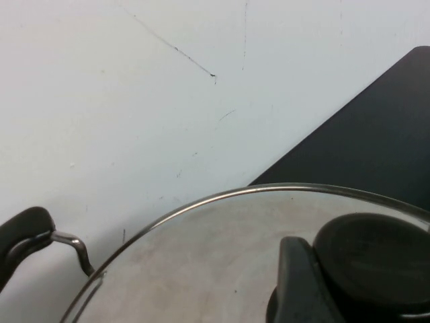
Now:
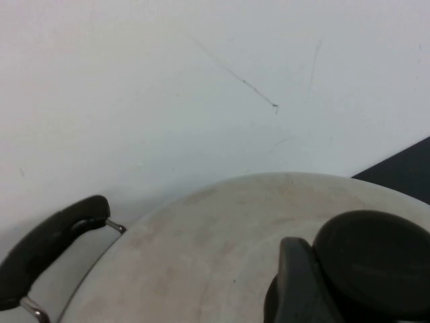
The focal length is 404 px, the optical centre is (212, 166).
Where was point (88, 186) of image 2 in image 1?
[19, 197]
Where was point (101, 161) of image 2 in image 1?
[29, 162]
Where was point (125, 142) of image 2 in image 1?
[56, 135]
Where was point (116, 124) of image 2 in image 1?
[41, 113]
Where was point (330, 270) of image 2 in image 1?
on the gripper
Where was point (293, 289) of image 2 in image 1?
on the gripper
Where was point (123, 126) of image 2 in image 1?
[51, 114]
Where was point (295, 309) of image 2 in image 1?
on the gripper
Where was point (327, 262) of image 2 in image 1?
on the gripper
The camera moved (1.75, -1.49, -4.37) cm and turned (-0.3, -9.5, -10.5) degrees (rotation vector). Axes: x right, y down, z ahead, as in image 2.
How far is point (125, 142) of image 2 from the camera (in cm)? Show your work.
Match in image 1: (56, 135)
Lens distortion: small
Without the rotation = (56, 135) rotated by (0.3, 9.5, 10.5) degrees = (136, 114)
Disparity in y = 114 - 142 = -28 px
Pixels from centre = 114 - 166 = -52 px
Depth = (focal length · move down - pixels from centre · move ahead) / disparity = (404 · (-1.49) - (-52) · (-4.37)) / (-28) = (-601.96 - 227.24) / (-28) = -829.2 / (-28) = 29.6 cm
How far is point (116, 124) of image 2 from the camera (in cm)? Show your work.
Match in image 1: (41, 113)
Lens distortion: small
Without the rotation = (41, 113) rotated by (0.3, 9.5, 10.5) degrees = (127, 91)
Disparity in y = 91 - 124 = -33 px
Pixels from centre = 91 - 166 = -75 px
Depth = (focal length · move down - pixels from centre · move ahead) / disparity = (404 · (-1.49) - (-75) · (-4.37)) / (-33) = (-601.96 - 327.75) / (-33) = -929.71 / (-33) = 28.2 cm
